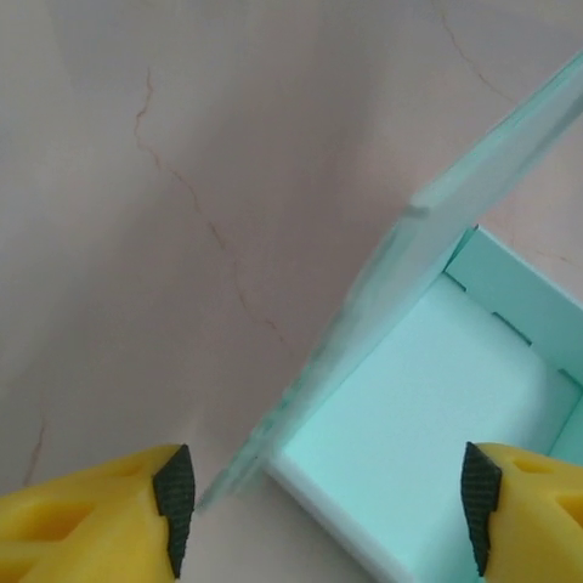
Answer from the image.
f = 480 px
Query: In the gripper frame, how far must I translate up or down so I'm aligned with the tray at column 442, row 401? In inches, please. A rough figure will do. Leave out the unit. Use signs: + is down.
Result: 3
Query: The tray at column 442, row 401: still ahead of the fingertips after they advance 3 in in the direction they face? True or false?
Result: true
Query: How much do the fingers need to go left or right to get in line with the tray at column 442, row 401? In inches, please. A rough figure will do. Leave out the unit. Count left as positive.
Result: -2
